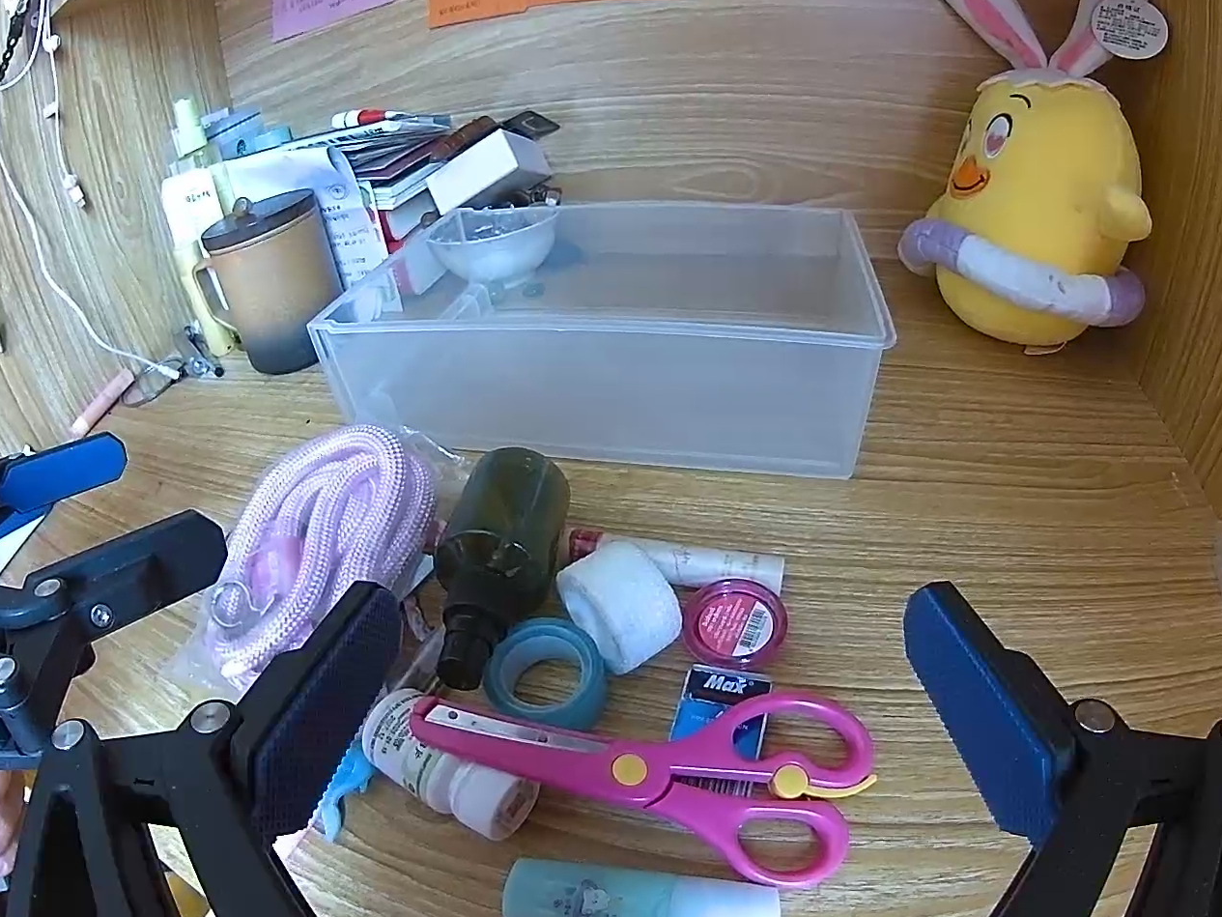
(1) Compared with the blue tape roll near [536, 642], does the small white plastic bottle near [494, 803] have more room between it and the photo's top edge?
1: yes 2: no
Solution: 1
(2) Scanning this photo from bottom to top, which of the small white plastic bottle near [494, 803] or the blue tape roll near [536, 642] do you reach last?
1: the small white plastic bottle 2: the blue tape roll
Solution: 2
